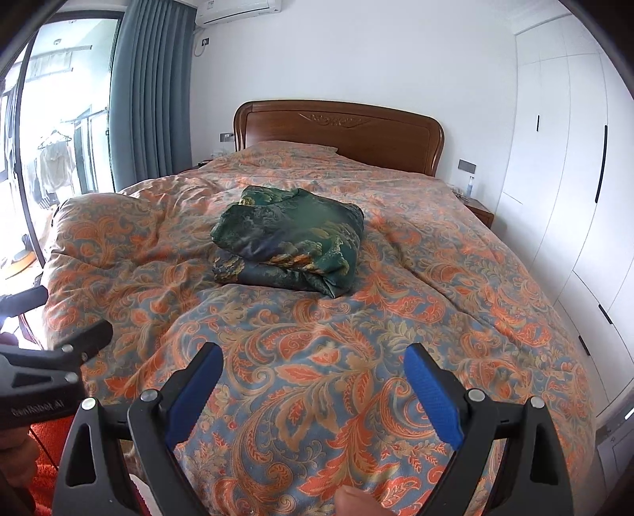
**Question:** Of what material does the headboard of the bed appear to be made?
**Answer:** The headboard appears to be made of wood.

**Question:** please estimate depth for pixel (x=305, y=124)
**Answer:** ~1.7 m.

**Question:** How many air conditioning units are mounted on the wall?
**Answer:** One air conditioning unit is visible on the wall.

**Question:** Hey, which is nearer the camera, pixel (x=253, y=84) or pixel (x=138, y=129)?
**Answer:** Pixel (x=138, y=129).

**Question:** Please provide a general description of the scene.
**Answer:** The photo shows a bedroom with a large bed covered in paisley-patterned bedding, on which a folded dark green fabric item rests. White built-in cabinets stand on the right, while a curtain and a glass door opening onto a bright area with hanging clothes are on the left. Black gripper jaws with blue pads extend into the foreground.

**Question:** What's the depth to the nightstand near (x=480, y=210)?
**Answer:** ~1.6 m.

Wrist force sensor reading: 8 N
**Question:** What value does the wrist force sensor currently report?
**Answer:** The wrist force sensor reports a value of 8 N.

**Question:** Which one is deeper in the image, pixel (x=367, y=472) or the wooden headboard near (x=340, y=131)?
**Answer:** The wooden headboard near (x=340, y=131).

